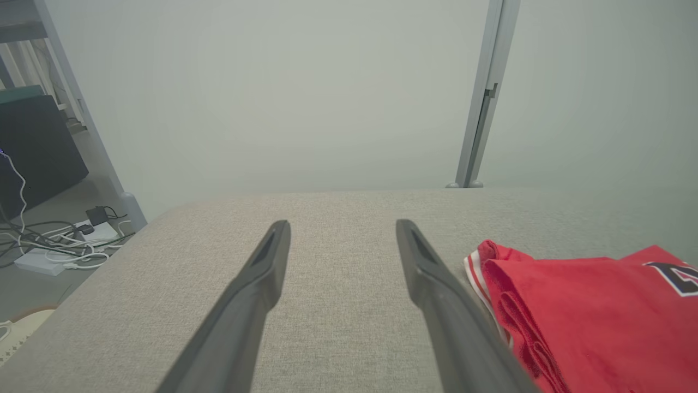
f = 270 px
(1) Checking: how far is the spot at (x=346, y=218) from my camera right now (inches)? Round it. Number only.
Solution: 15
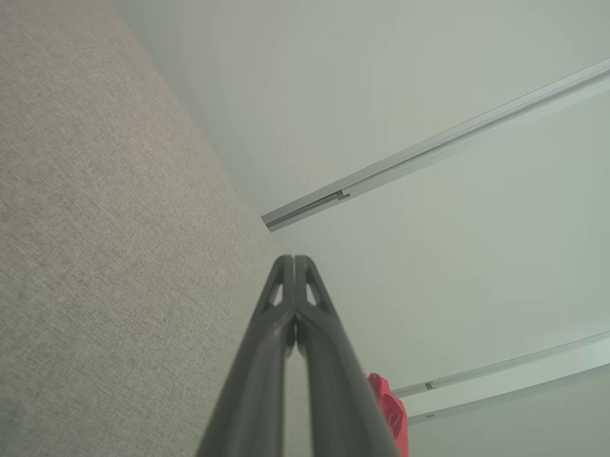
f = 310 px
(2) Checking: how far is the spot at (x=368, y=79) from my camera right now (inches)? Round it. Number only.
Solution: 26
